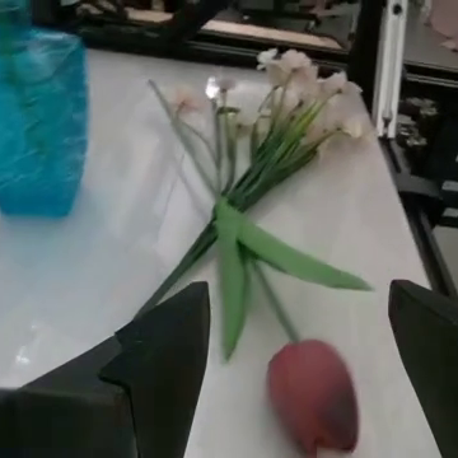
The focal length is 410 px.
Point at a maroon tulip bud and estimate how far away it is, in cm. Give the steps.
Pixel: (313, 395)
Endpoints: (271, 405), (354, 391)
Apparent size = √((354 - 271)² + (405 - 391)²) = 84 px
True size ≈ 3.4 cm
Depth = focal length × true size / apparent size = 410 × 3.4 / 84 = 16.6 cm
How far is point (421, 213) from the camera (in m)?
0.318
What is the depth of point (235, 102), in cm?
36.6
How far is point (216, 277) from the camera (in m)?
0.234
